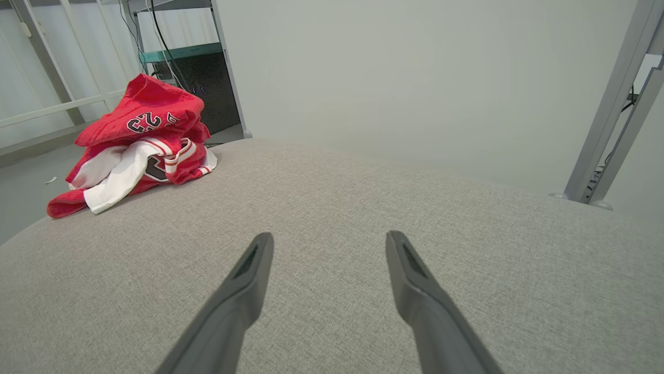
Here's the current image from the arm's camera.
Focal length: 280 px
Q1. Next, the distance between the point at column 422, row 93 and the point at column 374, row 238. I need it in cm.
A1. roughly 48.8 centimeters

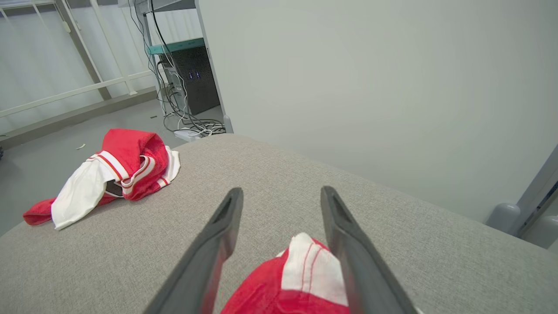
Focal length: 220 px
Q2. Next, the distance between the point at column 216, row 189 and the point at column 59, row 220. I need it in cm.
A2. roughly 22.3 centimeters

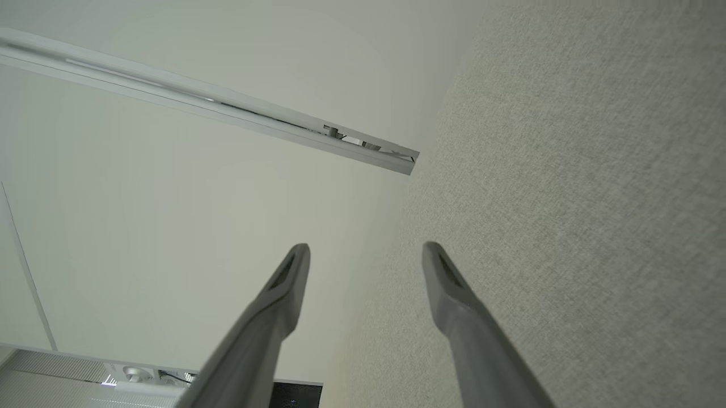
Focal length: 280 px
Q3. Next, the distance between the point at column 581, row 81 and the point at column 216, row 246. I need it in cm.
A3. roughly 86.8 centimeters

